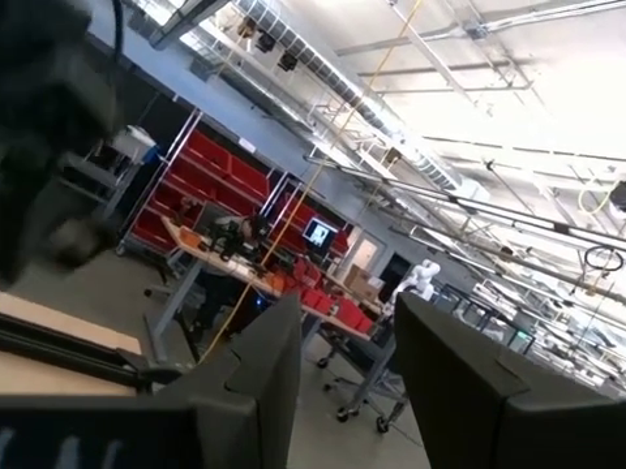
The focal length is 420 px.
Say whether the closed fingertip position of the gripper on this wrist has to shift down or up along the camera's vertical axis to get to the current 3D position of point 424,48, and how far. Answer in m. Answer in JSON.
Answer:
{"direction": "up", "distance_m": 1.533}

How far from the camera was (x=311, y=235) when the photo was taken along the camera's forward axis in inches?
183.93

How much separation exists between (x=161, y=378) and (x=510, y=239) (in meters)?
5.366

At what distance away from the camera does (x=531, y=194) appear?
4823 millimetres

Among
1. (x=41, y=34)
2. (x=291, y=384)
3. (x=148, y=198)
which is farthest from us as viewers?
(x=148, y=198)

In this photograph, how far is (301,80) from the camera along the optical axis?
4.836 metres

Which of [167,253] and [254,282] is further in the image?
[167,253]

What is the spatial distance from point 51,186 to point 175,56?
16.593ft

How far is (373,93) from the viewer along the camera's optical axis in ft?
14.999

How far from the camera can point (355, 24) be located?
12.359 feet

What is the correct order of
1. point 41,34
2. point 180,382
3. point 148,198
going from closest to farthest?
point 180,382
point 41,34
point 148,198

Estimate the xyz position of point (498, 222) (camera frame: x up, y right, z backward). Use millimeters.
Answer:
(149, 2245, -5107)

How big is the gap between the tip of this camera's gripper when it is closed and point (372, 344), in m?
3.669

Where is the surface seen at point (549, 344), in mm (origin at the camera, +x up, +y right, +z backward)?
(-1321, 2831, -5033)

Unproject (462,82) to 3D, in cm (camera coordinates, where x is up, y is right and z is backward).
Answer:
(135.1, 132.4, -374.8)

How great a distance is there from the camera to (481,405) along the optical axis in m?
0.062

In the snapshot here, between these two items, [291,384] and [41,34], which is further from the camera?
[41,34]

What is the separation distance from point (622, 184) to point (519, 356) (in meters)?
4.470

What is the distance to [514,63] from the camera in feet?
10.366

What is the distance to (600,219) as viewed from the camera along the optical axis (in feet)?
13.451

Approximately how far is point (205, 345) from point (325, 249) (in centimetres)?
181.6

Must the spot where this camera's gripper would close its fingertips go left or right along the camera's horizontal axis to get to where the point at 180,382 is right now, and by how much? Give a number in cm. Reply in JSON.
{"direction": "left", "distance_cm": 2.8}

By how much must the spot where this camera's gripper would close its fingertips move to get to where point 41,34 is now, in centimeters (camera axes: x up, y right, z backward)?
(15.1, -18.8, -16.2)

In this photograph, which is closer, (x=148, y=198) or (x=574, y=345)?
(x=148, y=198)

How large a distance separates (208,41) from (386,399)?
4.296 meters

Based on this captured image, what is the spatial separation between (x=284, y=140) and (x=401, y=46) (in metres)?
1.847

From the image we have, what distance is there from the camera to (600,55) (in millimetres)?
2659
